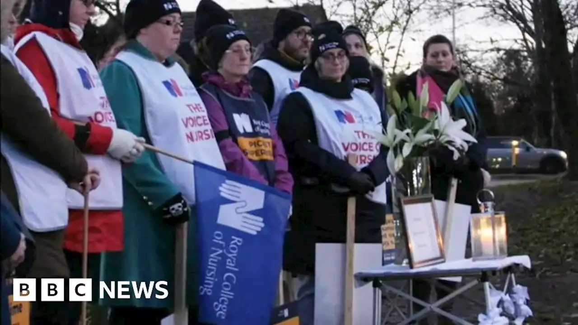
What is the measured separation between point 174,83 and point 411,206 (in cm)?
137

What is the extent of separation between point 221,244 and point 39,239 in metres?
1.01

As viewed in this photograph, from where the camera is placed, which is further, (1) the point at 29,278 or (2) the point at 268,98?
(2) the point at 268,98

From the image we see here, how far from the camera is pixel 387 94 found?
6.36m

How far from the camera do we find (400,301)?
25.7 ft

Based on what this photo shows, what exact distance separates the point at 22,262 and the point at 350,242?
2.44 metres

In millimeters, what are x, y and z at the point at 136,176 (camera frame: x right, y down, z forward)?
(-622, 56, 4109)

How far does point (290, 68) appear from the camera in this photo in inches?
230

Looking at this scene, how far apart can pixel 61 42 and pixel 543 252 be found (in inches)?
356

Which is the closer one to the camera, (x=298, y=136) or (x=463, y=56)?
(x=298, y=136)

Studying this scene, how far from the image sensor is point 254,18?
20375mm

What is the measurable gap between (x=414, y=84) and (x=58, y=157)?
3.39 metres

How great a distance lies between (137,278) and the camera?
164 inches

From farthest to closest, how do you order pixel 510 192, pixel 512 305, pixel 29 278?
pixel 510 192, pixel 512 305, pixel 29 278

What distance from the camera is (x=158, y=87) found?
424 centimetres

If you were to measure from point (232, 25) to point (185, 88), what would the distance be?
34.7 inches

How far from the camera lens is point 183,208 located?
4082mm

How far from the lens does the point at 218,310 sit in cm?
416

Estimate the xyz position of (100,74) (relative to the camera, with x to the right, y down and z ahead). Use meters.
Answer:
(-0.80, -0.38, 4.29)

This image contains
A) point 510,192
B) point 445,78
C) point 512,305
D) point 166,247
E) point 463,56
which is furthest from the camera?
point 463,56

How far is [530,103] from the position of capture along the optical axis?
45.5 m

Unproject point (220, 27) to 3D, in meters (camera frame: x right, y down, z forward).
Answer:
(-0.33, -0.65, 4.86)
